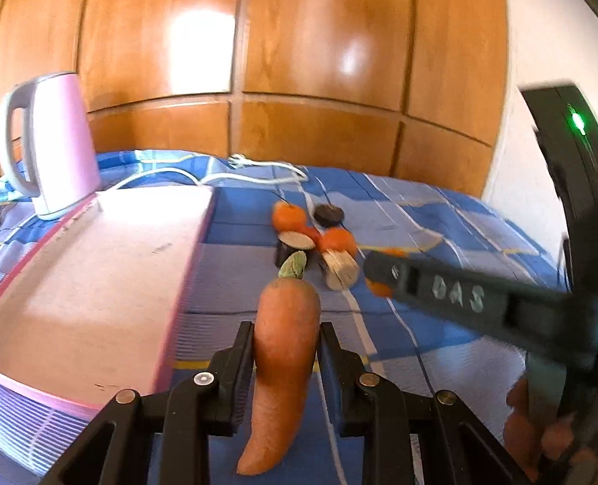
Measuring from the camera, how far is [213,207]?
0.327m

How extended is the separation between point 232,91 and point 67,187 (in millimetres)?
366

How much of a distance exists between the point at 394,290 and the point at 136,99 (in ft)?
1.957

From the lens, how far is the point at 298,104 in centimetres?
50.3

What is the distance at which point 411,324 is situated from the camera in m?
0.196

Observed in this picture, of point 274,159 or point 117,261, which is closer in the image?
point 117,261

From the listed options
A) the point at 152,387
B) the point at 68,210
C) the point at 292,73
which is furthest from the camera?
the point at 292,73

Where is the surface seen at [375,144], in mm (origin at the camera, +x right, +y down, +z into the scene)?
(183, -236, 577)

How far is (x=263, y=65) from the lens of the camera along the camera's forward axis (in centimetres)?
44.5

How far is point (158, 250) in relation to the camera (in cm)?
23.9

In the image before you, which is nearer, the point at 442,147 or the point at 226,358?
the point at 226,358

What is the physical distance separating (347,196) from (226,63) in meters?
0.365

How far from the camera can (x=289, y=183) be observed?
0.449m

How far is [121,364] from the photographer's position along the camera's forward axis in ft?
0.412

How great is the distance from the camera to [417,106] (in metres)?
0.534

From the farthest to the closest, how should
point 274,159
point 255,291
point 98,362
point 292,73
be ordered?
point 274,159, point 292,73, point 255,291, point 98,362

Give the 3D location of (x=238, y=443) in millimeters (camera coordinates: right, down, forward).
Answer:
(-30, 103, 103)

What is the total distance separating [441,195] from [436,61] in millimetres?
351

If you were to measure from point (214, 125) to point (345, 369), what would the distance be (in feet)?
1.774

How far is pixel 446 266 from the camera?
77mm

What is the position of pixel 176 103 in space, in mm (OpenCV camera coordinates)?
(-251, -298, 450)

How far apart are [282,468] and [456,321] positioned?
107mm

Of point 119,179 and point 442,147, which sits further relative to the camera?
point 442,147
